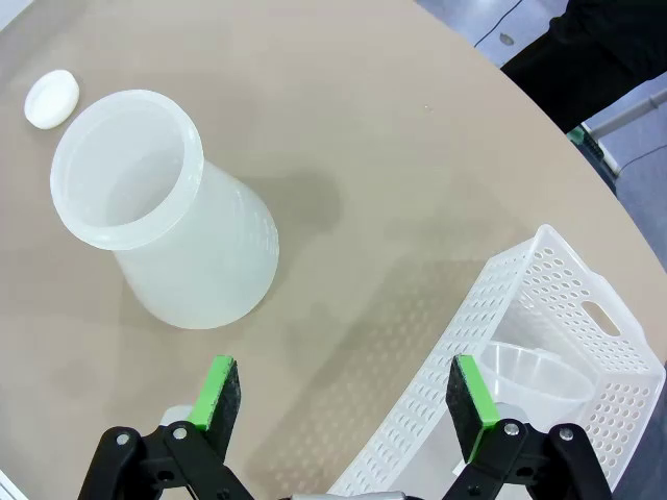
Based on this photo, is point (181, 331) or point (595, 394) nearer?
point (181, 331)

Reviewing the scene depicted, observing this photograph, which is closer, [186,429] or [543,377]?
[186,429]

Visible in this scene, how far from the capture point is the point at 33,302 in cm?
22.3

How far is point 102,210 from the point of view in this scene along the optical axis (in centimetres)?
9.5

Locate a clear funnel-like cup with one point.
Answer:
(537, 380)

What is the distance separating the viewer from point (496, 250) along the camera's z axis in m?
0.29

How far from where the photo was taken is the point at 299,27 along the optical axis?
0.29 meters

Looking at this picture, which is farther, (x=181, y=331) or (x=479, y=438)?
(x=181, y=331)

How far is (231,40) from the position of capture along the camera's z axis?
277 millimetres

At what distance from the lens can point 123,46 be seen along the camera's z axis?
0.26 meters

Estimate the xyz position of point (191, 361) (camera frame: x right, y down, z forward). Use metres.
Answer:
(-0.101, 0.074, 0.242)

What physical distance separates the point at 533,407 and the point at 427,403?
0.474 ft

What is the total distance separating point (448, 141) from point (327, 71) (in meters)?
0.12

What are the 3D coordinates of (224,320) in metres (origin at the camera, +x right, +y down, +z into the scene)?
(-0.071, 0.040, 0.229)

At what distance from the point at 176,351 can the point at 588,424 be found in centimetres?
37.1

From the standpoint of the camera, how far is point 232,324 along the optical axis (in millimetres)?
251

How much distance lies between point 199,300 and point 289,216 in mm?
105

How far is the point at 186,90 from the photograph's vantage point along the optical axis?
265mm
